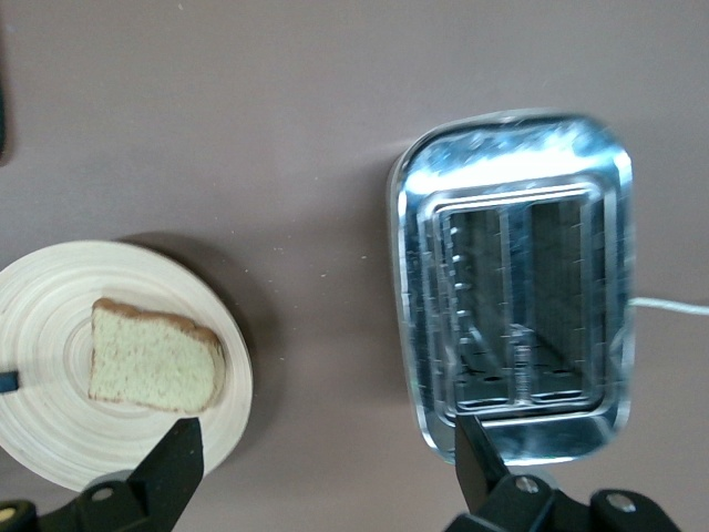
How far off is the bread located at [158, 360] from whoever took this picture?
0.463 m
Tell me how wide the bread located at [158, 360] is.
0.149 m
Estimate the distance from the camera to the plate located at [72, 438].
0.496 m
